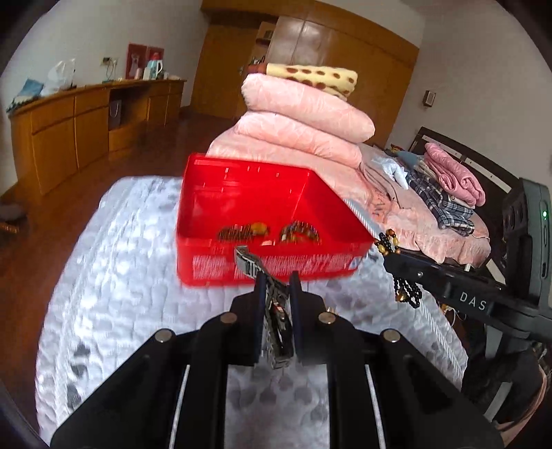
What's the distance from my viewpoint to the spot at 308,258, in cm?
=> 23.5 cm
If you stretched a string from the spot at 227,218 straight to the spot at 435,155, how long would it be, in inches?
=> 49.3 in
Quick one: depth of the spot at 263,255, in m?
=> 0.210 m
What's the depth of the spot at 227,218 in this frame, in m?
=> 0.330 m
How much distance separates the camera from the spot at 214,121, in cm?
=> 297.2 cm
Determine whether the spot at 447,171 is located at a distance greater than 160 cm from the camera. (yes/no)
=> No
